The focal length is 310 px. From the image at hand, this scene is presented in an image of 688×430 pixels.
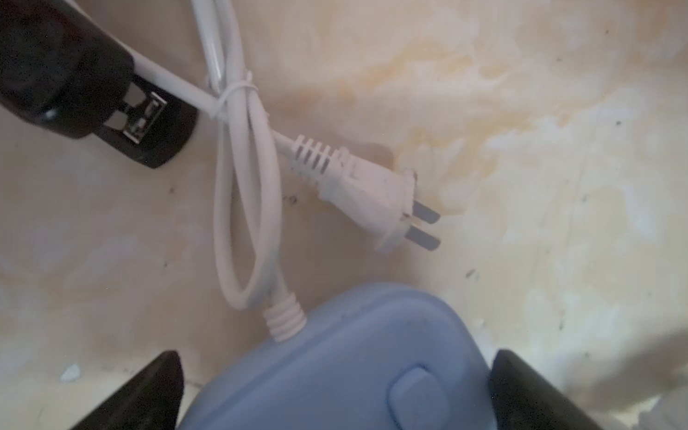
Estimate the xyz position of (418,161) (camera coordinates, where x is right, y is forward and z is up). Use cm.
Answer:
(3.0, 12.8, 2.1)

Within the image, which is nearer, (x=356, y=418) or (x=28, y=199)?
(x=356, y=418)

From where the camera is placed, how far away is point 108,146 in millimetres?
117

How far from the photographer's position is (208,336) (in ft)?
0.398

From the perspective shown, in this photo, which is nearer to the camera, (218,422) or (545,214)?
(218,422)

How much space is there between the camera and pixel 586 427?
0.070m

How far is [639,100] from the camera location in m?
0.136

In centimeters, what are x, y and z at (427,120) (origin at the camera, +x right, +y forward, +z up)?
(3.5, 12.8, 3.7)

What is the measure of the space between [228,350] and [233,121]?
0.264 ft

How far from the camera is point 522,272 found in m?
0.132

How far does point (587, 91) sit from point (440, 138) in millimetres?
68

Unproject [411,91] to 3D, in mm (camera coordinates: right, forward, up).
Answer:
(28, 127, 48)

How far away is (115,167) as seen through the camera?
118 millimetres

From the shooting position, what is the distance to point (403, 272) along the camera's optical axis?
0.419 feet

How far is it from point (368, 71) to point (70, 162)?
121mm

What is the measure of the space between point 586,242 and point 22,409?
0.744 feet

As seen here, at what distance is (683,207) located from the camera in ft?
0.453

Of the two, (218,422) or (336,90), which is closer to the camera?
(218,422)

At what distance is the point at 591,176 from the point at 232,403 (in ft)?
0.509

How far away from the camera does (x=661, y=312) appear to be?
13.7 centimetres

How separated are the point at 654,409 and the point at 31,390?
24.2cm
